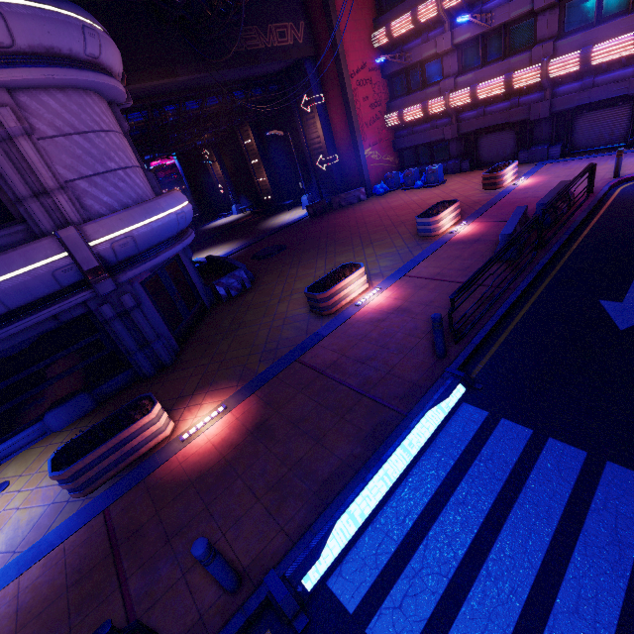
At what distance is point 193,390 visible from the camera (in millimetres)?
8695

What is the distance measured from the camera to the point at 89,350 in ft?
30.7

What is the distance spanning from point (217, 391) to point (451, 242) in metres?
9.95

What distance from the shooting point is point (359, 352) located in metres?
8.03

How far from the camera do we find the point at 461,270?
33.0 ft

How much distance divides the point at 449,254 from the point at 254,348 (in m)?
7.57

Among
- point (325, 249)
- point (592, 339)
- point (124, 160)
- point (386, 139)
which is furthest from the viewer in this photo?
point (386, 139)

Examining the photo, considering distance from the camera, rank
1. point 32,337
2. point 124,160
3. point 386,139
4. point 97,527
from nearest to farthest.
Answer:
point 97,527 < point 32,337 < point 124,160 < point 386,139

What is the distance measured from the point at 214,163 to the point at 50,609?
3866 centimetres

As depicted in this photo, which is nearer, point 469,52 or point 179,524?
point 179,524

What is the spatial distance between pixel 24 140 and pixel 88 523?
8.45m

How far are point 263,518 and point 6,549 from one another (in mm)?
5249

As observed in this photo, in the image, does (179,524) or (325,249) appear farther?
(325,249)

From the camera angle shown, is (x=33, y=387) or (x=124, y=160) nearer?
(x=33, y=387)

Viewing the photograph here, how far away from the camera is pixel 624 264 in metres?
8.23

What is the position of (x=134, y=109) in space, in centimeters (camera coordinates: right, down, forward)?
(-1058, -1201, 1834)

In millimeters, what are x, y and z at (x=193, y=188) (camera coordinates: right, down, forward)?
(-17605, -18312, 45250)

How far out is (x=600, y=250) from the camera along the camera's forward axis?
9.12m

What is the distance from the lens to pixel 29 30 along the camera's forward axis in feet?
22.1

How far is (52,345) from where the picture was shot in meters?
8.77

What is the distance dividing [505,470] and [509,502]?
1.64ft

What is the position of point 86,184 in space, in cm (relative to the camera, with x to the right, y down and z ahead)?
(-613, -352, 844)

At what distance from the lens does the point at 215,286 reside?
13.6 m
